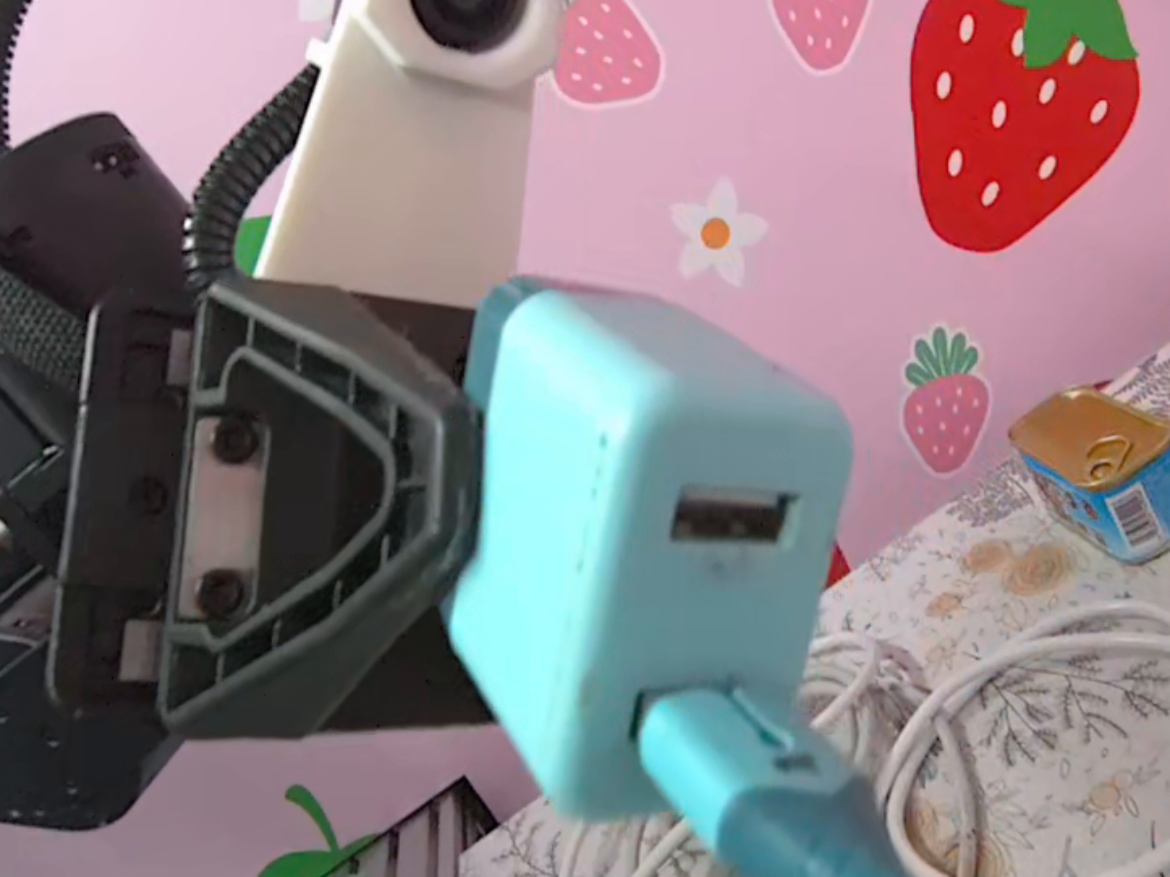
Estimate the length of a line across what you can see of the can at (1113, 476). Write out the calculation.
True size ~ 9.8 cm
Endpoints: (1068, 390), (1155, 555)
Size in pixels = sqrt((1155 - 1068)**2 + (555 - 390)**2) = 187 px
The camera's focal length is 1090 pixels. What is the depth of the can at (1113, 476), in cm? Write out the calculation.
Depth = focal length * true size / size in pixels = 1090 * 9.8 / 187 = 57.1 cm
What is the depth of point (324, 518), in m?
0.166
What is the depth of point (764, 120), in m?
0.689
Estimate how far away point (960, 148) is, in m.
0.723
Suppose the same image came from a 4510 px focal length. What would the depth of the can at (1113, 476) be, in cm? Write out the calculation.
Depth = focal length * true size / size in pixels = 4510 * 9.8 / 187 = 236.4 cm
